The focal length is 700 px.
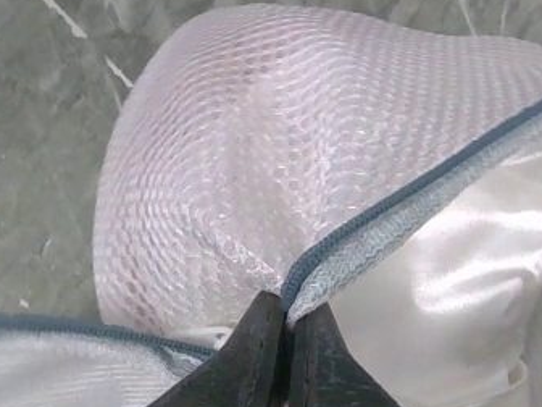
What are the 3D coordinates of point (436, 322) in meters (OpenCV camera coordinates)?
(0.057, 0.041, 0.233)

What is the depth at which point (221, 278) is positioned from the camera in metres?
0.163

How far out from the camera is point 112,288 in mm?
188

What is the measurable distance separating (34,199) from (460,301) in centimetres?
17.3

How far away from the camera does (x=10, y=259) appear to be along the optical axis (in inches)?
11.33

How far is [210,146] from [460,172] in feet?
0.197

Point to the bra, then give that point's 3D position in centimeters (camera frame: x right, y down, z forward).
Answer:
(466, 272), at (6.7, 2.4, 23.4)

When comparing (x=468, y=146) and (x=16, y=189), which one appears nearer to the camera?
(x=468, y=146)

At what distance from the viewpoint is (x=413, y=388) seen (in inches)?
9.14

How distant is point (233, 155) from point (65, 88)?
5.85 inches

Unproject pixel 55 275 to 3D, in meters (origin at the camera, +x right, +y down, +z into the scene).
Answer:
(-0.087, 0.029, 0.289)

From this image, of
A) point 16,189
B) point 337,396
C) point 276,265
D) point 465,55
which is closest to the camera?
point 337,396

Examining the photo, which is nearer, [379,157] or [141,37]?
[379,157]

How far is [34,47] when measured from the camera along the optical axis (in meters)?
0.292

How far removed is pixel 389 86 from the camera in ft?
0.568

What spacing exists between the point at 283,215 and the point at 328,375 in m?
0.066

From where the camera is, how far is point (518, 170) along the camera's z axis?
8.88 inches

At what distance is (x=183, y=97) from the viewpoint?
0.183 meters
